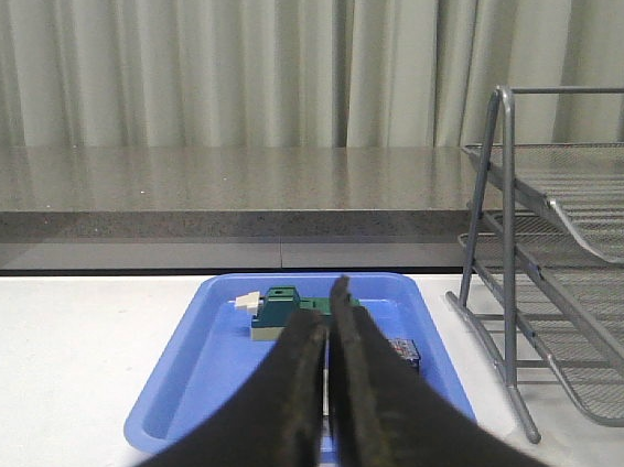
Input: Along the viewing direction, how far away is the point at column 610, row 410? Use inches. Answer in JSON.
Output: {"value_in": 17.9}
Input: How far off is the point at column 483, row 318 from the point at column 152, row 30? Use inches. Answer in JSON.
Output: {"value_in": 41.0}
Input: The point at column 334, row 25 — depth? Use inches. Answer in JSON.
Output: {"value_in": 48.8}
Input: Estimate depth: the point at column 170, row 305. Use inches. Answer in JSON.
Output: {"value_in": 26.7}
